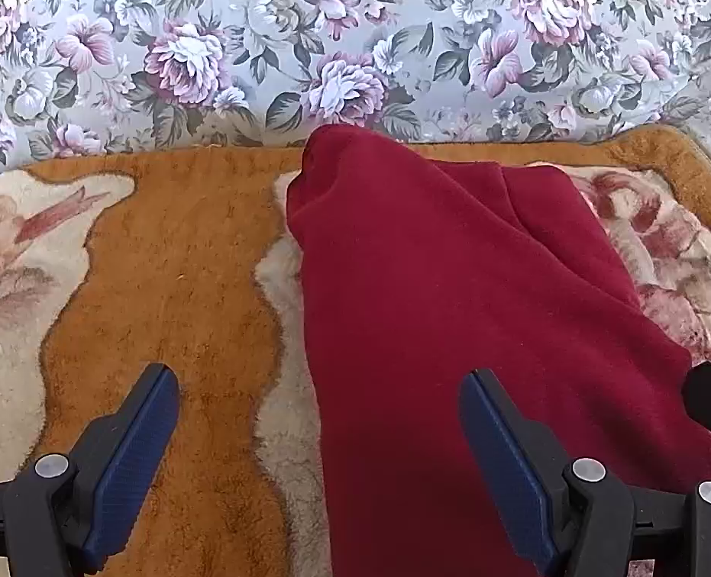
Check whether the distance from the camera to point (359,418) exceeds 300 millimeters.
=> No
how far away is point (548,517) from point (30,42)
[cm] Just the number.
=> 54.1
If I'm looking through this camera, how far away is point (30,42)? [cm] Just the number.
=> 34.7
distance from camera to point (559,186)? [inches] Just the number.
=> 11.1
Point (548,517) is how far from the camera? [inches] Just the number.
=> 2.8
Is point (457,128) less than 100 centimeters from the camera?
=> Yes
